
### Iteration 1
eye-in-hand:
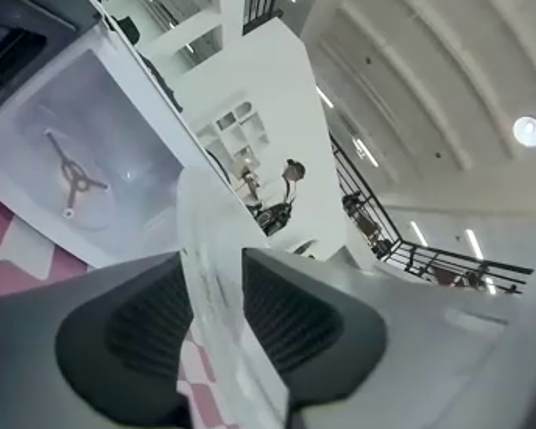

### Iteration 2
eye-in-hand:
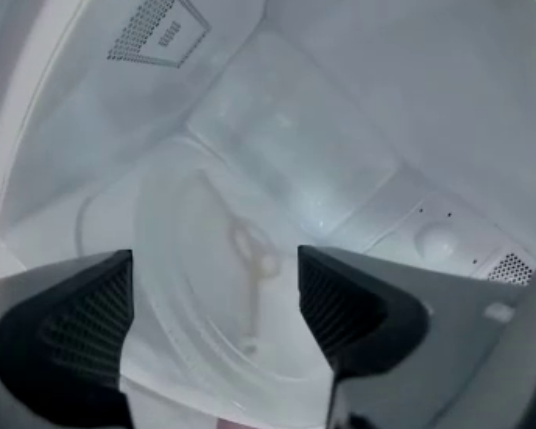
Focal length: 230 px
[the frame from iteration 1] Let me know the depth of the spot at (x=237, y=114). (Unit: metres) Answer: About 2.86 metres from the camera.
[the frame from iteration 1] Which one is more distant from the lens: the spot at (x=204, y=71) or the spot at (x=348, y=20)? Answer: The spot at (x=348, y=20) is the farther one.
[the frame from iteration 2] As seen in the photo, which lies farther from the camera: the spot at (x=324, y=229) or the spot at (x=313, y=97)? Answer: The spot at (x=324, y=229) is deeper.
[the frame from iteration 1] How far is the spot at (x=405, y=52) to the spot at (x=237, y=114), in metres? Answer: Straight line: 4.46 metres.
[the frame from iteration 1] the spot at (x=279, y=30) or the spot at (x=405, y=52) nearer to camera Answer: It looks like the spot at (x=279, y=30) is nearer.
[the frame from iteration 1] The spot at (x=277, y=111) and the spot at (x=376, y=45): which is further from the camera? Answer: The spot at (x=376, y=45) is the farther one.
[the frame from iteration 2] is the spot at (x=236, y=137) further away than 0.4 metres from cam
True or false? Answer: false
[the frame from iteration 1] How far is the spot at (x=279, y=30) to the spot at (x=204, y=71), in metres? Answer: Roughly 1.66 metres in a straight line.
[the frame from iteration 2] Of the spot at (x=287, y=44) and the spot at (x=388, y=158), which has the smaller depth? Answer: The spot at (x=287, y=44).
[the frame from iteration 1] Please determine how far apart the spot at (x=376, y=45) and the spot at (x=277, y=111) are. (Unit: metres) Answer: About 3.57 metres, straight-line.
